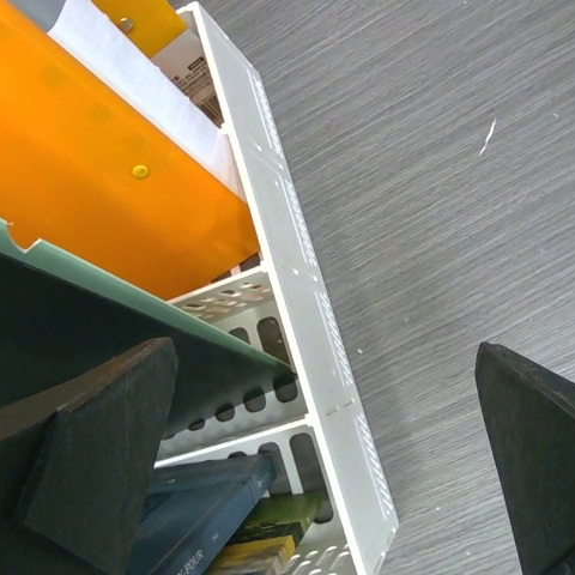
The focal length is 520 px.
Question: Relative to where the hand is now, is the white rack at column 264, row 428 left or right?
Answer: For the white rack at column 264, row 428, it's left.

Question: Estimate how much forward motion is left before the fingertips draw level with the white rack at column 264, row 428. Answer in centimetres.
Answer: The white rack at column 264, row 428 is 6.6 centimetres ahead.

